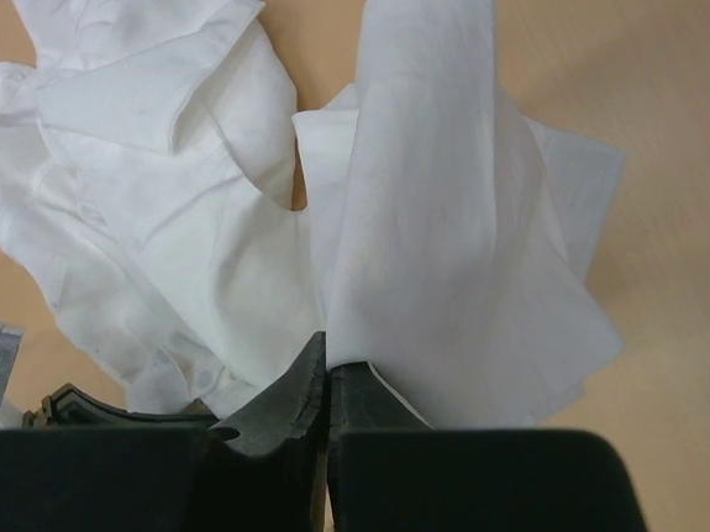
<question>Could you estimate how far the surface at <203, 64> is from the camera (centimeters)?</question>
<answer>29.8cm</answer>
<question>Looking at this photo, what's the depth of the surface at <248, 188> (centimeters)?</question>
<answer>28.5cm</answer>
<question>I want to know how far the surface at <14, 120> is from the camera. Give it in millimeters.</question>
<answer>400mm</answer>
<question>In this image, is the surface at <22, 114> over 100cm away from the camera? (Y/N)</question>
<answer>N</answer>
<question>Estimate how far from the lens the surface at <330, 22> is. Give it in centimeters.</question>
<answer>31.2cm</answer>
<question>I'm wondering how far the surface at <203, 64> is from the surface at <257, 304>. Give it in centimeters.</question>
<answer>15.0cm</answer>
